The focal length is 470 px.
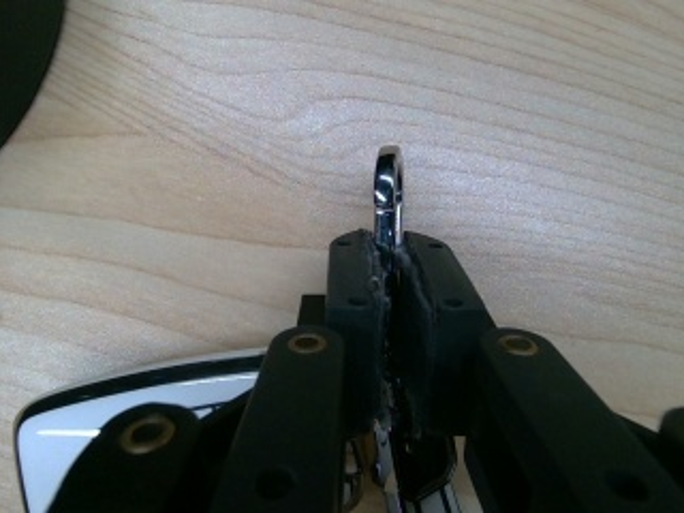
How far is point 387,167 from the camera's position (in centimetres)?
8.9

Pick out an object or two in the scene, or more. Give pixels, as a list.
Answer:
- shiny silver metal key ring (387, 193)

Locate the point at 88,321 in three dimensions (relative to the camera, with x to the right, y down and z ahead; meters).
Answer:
(-0.061, 0.016, 0.112)

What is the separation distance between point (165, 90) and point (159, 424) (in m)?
0.09

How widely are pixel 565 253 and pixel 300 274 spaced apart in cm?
6.5

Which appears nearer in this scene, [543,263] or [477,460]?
[477,460]

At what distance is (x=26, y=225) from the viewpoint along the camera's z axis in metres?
0.12

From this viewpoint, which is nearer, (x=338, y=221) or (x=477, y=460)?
(x=477, y=460)

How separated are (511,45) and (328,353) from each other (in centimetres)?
9.8

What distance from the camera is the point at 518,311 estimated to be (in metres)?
0.11

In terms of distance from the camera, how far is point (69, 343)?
0.11m

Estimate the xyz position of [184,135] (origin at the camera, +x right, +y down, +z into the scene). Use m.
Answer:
(-0.040, -0.030, 0.117)

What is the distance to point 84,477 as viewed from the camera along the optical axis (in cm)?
5.0

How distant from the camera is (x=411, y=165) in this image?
0.12 meters

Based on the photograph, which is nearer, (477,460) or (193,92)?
(477,460)

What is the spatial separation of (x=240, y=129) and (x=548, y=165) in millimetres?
78

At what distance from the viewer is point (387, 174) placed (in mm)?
89

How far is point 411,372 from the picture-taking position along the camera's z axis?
3.26 inches
